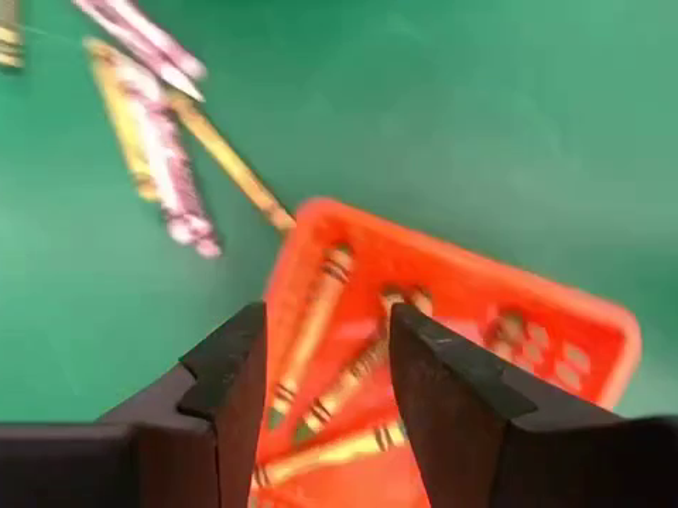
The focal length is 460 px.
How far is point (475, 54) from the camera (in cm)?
19.4
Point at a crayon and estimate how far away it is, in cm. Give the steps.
Position in the image: (339, 261)
Edge pixels: (274, 428), (345, 245)
Span in pixels = √((345 - 274)² + (428 - 245)²) = 196 px
Actual span ≈ 9.1 cm
Distance from the camera = focal length · actual span / span in pixels = 460 · 9.1 / 196 = 21.4 cm
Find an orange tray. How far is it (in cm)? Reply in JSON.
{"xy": [584, 332], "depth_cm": 16.0}
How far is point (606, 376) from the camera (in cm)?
14.4
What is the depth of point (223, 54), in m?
0.210
